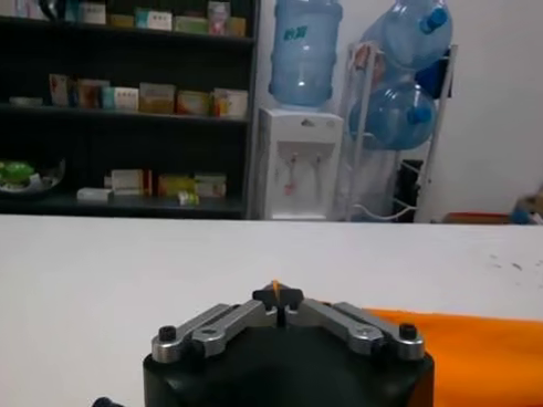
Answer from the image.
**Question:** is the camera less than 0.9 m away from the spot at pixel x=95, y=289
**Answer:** Yes.

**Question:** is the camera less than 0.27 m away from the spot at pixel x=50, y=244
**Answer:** No.

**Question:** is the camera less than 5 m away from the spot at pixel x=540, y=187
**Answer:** Yes.

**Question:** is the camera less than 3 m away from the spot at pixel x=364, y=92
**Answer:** Yes.

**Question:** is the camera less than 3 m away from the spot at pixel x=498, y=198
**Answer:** Yes.

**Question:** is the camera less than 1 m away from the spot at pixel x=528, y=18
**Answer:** No.

